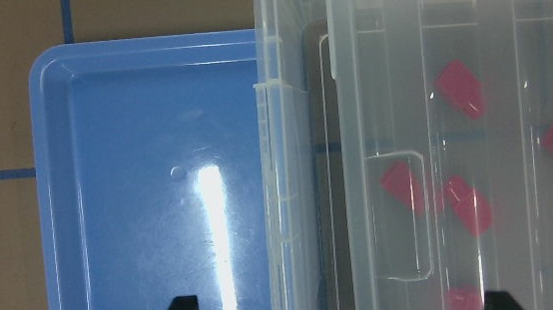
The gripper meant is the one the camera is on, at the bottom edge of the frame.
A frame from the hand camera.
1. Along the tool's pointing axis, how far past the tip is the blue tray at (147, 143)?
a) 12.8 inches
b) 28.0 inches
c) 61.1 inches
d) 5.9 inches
a
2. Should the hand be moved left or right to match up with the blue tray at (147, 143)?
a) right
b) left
b
